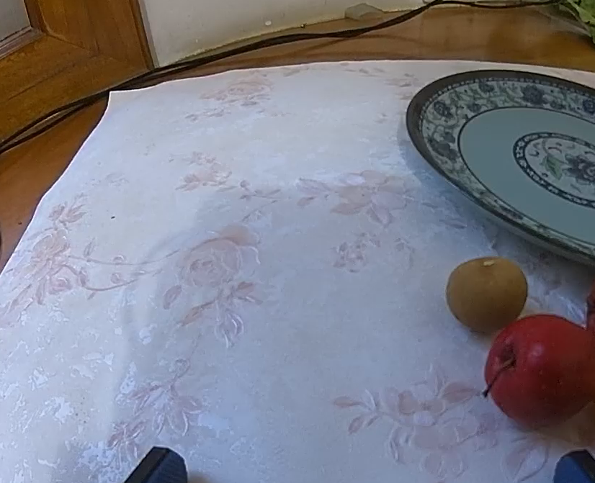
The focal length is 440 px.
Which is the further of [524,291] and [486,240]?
[486,240]

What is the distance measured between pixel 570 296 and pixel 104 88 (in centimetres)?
41.6

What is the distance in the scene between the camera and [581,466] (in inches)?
3.00

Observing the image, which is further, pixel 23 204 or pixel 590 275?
pixel 23 204

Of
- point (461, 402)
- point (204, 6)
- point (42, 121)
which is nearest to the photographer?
point (461, 402)

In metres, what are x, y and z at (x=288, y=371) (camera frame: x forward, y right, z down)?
(0.128, -0.003, 0.038)

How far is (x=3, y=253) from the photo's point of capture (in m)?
0.218

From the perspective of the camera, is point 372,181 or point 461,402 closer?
point 461,402

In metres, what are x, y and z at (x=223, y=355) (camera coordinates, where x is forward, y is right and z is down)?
(0.136, -0.024, 0.035)

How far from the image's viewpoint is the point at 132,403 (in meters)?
0.126

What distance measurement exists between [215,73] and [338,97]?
0.393ft

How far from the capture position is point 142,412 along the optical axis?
0.124 metres

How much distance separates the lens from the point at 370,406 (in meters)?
0.116

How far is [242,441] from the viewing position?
11.3 cm

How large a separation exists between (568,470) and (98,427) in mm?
136

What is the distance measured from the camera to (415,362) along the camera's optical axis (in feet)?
0.409

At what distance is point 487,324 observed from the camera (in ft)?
0.402

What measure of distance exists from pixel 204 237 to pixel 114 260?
4.1cm

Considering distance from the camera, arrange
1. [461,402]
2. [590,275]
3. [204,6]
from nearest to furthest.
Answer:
[461,402] < [590,275] < [204,6]

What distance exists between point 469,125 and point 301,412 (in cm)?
17.5

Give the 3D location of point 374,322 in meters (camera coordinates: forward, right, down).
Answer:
(0.138, 0.024, 0.026)

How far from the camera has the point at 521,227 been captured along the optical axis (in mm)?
139

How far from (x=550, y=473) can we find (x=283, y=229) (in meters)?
0.130
